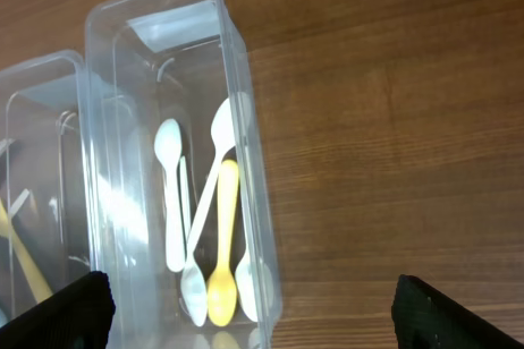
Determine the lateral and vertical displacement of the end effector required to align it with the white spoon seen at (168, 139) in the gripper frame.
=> To line the gripper up with the white spoon seen at (168, 139) in its own frame, it should move 9.0cm left and 7.5cm down.
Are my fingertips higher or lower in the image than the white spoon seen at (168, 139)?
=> In the image, the fingertips appear lower than the white spoon seen at (168, 139).
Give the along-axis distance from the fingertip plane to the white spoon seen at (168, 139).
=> Counting only the direction the gripper points, the white spoon seen at (168, 139) is ahead of the jaw tips by 28.9cm.
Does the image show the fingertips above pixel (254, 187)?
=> No.
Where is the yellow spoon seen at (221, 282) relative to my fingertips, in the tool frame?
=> Measured from the fingertips in the tool frame, the yellow spoon seen at (221, 282) lies 3.0cm left, 18.4cm down and 19.7cm forward.
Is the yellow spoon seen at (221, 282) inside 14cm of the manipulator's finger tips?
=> No
